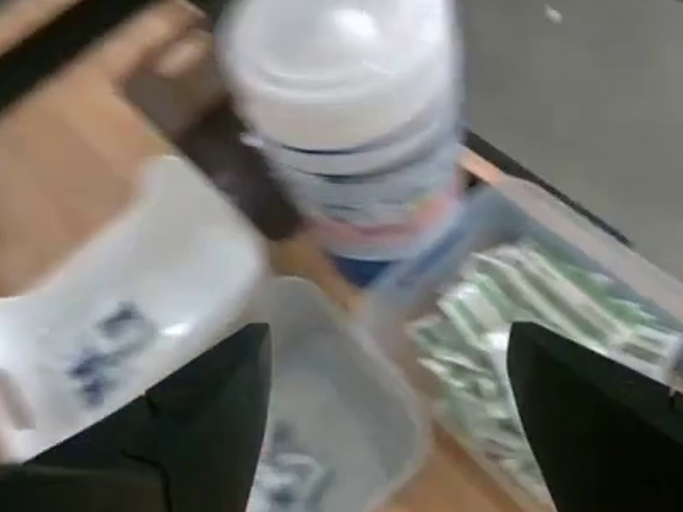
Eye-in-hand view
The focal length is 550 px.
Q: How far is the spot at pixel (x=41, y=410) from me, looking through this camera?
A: The depth is 15.5 in.
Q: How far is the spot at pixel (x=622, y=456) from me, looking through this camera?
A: The depth is 2.8 in.
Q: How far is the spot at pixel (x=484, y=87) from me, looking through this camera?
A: The depth is 59.6 in.
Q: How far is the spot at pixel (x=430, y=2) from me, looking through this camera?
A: The depth is 9.1 in.
